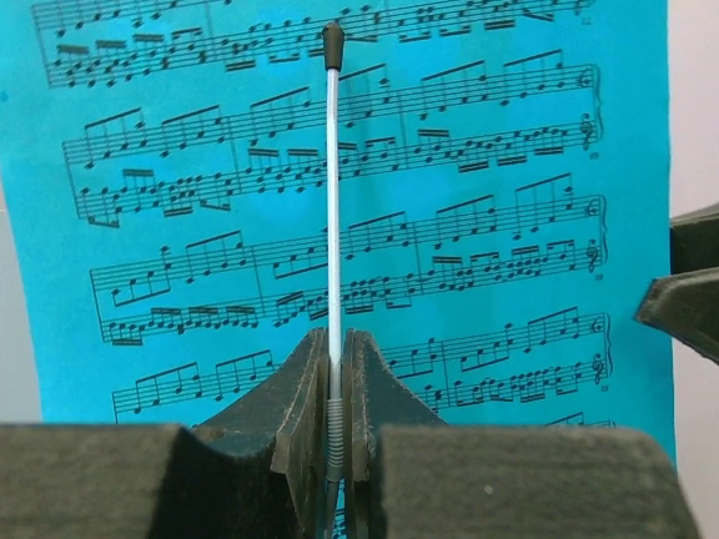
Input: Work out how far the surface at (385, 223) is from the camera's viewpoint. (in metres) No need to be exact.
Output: 0.15 m
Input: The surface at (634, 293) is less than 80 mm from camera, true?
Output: No
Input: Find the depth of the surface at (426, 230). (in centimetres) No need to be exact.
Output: 15 cm
